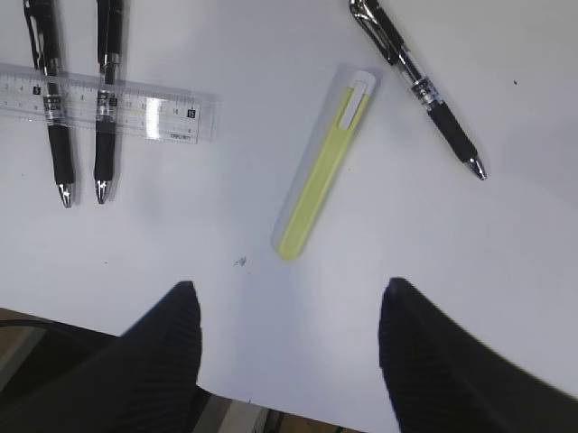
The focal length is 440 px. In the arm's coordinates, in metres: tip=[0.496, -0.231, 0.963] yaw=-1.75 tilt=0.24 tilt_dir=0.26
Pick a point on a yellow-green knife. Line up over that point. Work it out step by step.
Yellow-green knife: at (326, 171)
Where the gripper would land: (307, 184)
Gap right in the picture ≈ 0.012 m
Gap up in the picture ≈ 0.008 m
Picture right, in the arm's axes = (cos(yaw), sin(yaw)) = (cos(-1.75), sin(-1.75)) = (-0.178, -0.984)
Picture up, in the arm's axes = (-sin(yaw), cos(yaw)) = (0.984, -0.178)
Move = gap right × picture right + gap up × picture up = 0.012 × (-0.178, -0.984) + 0.008 × (0.984, -0.178) = (0.006, -0.013) m
Target = tip + move = (0.496, -0.231) + (0.006, -0.013) = (0.502, -0.244) m
Length of the move = √(0.006² + (-0.013)²) = 0.014 m
Lined up to begin with (within 0.02 m)? 0.014 < 0.02, so yes
